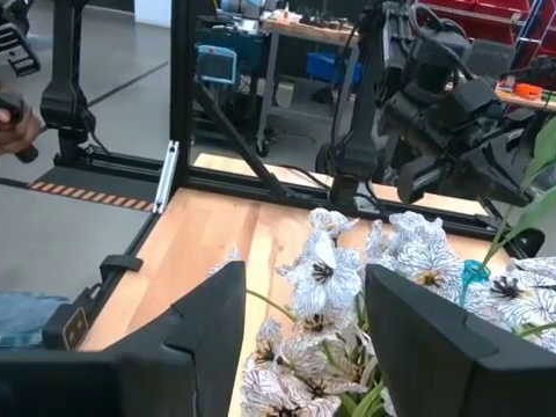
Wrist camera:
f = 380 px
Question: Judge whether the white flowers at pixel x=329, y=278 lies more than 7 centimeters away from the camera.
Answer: Yes

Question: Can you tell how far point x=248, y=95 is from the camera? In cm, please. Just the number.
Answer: 306

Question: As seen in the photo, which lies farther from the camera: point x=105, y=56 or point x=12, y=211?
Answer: point x=105, y=56

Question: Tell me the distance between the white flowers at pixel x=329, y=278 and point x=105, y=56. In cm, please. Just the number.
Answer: 532

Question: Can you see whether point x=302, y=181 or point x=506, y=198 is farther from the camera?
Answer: point x=302, y=181

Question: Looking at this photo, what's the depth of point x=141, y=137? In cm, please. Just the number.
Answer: 302

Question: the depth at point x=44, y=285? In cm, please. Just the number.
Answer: 163

